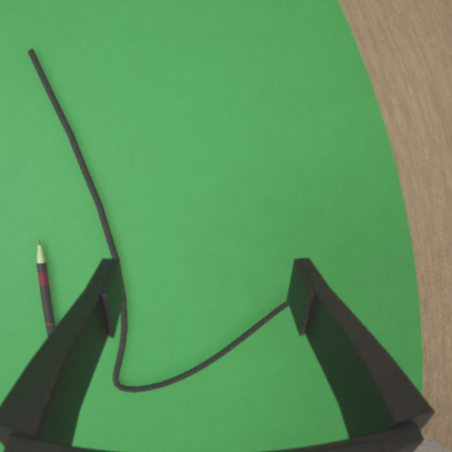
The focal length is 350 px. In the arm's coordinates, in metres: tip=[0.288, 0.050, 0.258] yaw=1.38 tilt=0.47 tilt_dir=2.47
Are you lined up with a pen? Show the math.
Pen: pixel (44, 290)
Going straight down, the gripper lands at: (152, 237)
Error right in the image ≈ -0.089 m
Error up in the image ≈ -0.043 m
Image right, in the arm's axes = (cos(yaw), sin(yaw)) = (cos(1.38), sin(1.38)) = (0.190, 0.982)
Image up, in the arm's axes = (-sin(yaw), cos(yaw)) = (-0.982, 0.190)
Move = error right * image right + error up * image up = -0.089 * (0.190, 0.982) + (-0.043) * (-0.982, 0.190) = (0.025, -0.096) m
Target = tip + move = (0.288, 0.050) + (0.025, -0.096) = (0.313, -0.046) m
Length of the move = sqrt(0.025^2 + (-0.096)^2) = 0.099 m
Lined up (within 0.02 m)? 0.099 >= 0.02, so no
